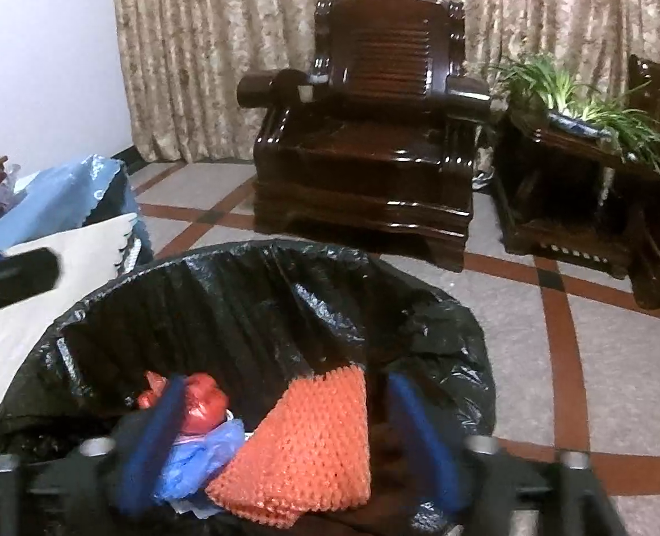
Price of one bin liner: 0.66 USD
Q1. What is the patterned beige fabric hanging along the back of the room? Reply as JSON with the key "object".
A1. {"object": "curtain"}

Q2. For this photo, is point (181, 28) or the point at (374, 141) closer to the camera?
A2. The point at (374, 141)

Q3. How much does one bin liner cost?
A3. One bin liner costs 0.66 USD.

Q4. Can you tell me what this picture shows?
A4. A gripper is held over a bin with a few discarded items in it, in a room with dark wooden furniture, patterned curtains and a tiled floor.

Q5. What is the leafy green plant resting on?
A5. The leafy green plant is on a dark wooden side table.

